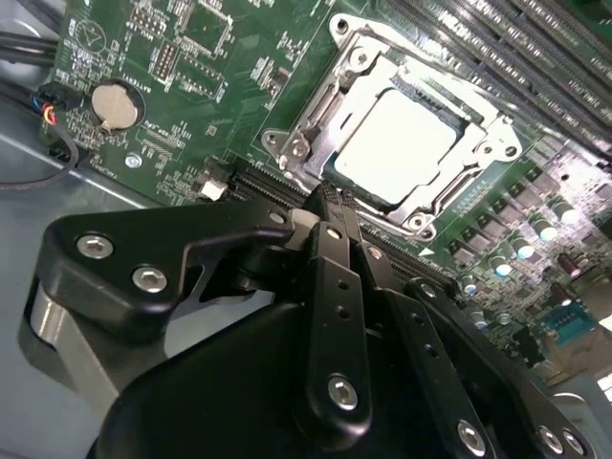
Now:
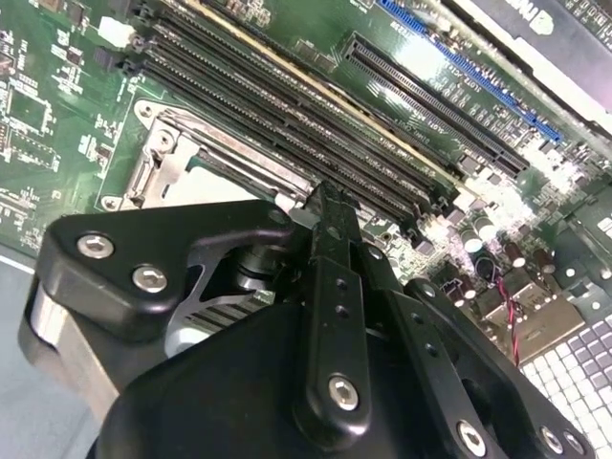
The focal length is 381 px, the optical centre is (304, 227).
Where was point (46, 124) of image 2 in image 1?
[221, 45]
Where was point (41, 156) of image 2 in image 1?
[206, 83]
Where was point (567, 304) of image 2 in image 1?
out of view
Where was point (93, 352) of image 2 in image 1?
on the gripper
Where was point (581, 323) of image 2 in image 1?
out of view
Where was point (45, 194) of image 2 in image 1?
[199, 130]
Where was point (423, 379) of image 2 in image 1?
on the gripper
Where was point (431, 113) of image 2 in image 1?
out of view
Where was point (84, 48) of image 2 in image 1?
out of view
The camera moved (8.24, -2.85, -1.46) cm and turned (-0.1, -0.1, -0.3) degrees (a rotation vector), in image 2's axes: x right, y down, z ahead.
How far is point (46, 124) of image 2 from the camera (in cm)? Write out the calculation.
Match in image 1: (221, 45)
Lens distortion: small
With the camera's turn undone = (221, 45) rotated by (0.1, 0.1, 0.3) degrees = (223, 44)
Shift in x = 223 − 46 = 177 px
Pixels from centre = 223 − 304 = -81 px
Depth = (focal length × move right − pixels from centre × move ahead) / shift = (381 × 8.24 − (-81) × (-1.46)) / 177 = (3139.44 − 118.26) / 177 = 3021.18 / 177 = 17.1 cm
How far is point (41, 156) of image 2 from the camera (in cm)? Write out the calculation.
Match in image 1: (206, 83)
Lens distortion: small
With the camera's turn undone = (206, 83) rotated by (0.1, 0.1, 0.3) degrees = (207, 82)
Shift in x = 207 − 41 = 166 px
Pixels from centre = 207 − 304 = -97 px
Depth = (focal length × move right − pixels from centre × move ahead) / shift = (381 × 8.24 − (-97) × (-1.46)) / 166 = (3139.44 − 141.62) / 166 = 2997.82 / 166 = 18.1 cm
